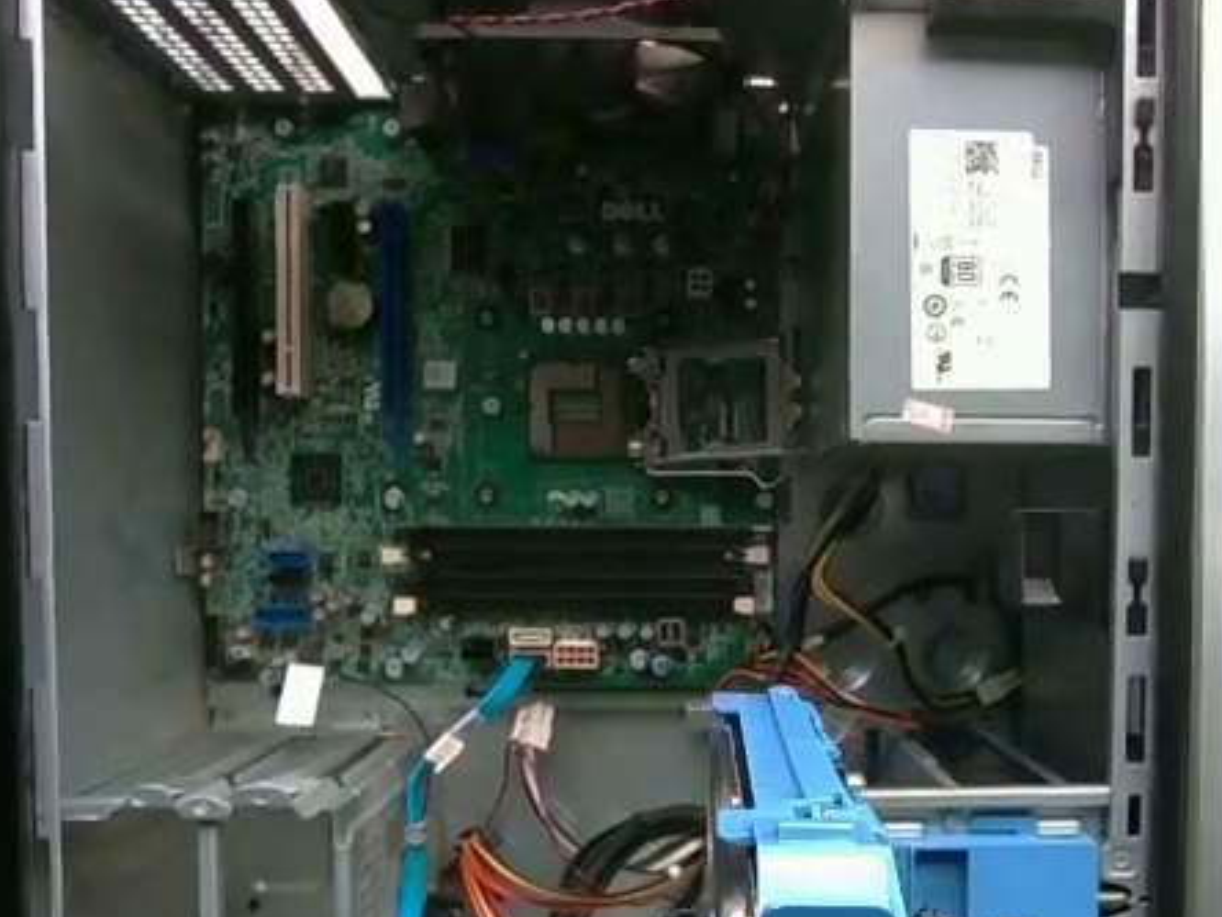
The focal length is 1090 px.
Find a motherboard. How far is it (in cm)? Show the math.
Location: (499, 384)
Edges: (205, 395), (789, 406)
Size in pixels = sqrt((789 - 205)**2 + (406 - 395)**2) = 584 px
Real size ~ 24.5 cm
Depth = focal length * real size / size in pixels = 1090 * 24.5 / 584 = 45.7 cm
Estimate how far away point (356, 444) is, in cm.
45.9
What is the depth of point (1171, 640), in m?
0.32
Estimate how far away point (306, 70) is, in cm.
42.0
